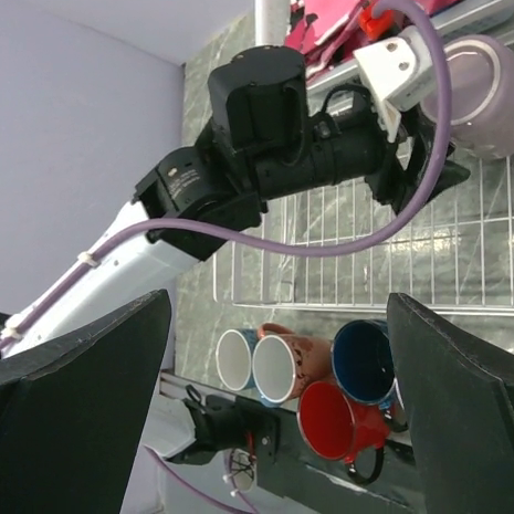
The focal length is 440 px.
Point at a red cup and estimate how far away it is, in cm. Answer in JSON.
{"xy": [338, 426], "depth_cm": 54.5}
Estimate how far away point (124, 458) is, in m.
0.110
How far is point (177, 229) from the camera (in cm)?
31.8
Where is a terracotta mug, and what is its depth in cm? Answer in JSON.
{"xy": [289, 359], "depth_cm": 56.0}
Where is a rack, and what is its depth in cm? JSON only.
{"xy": [495, 248], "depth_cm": 45.2}
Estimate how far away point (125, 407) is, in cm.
11.1
